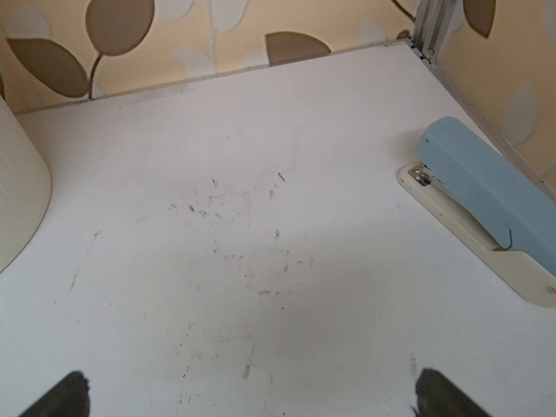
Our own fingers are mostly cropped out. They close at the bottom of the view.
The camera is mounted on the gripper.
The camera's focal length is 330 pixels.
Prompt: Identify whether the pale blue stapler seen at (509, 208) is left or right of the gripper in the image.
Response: right

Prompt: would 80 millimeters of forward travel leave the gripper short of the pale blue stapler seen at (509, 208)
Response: yes

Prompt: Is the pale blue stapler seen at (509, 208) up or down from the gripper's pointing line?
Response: down

